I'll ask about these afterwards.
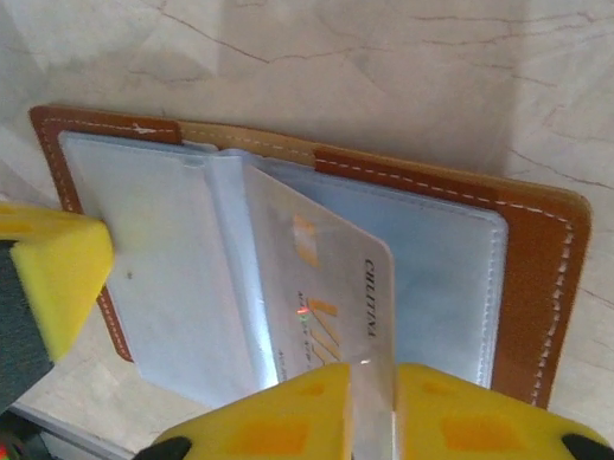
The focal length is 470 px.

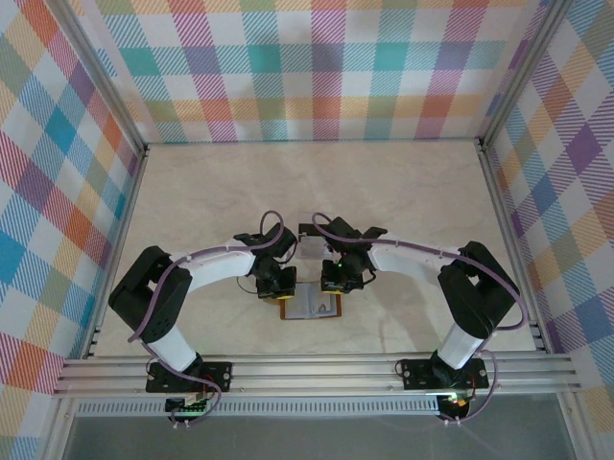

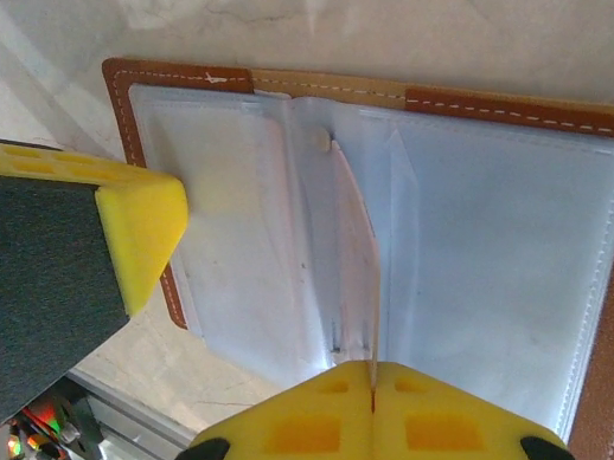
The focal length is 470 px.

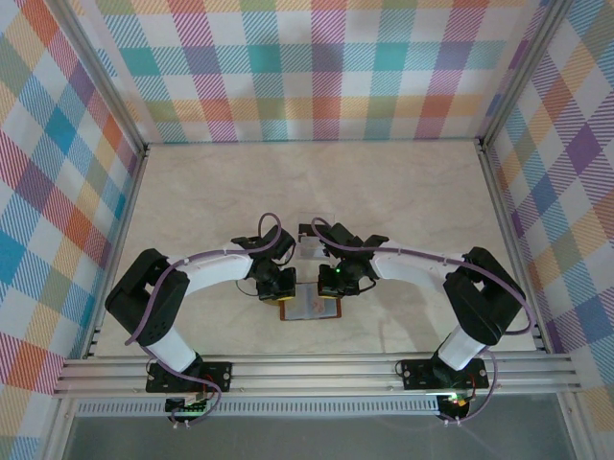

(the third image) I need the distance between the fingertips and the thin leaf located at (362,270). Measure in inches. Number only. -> 1.3
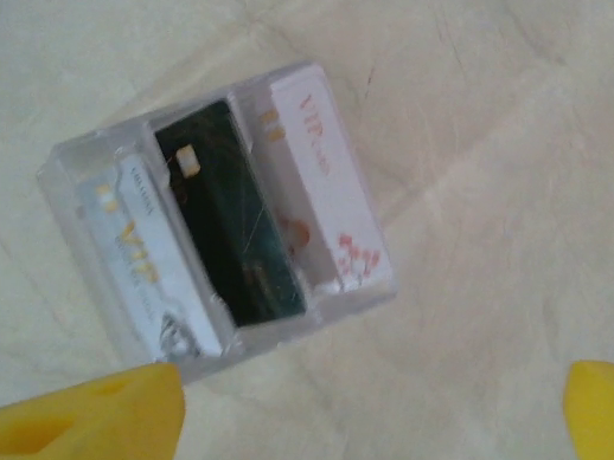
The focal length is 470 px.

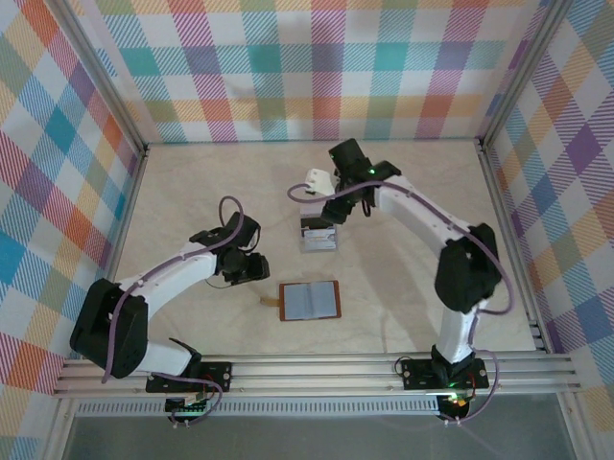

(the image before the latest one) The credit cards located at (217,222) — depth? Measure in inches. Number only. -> 7.3
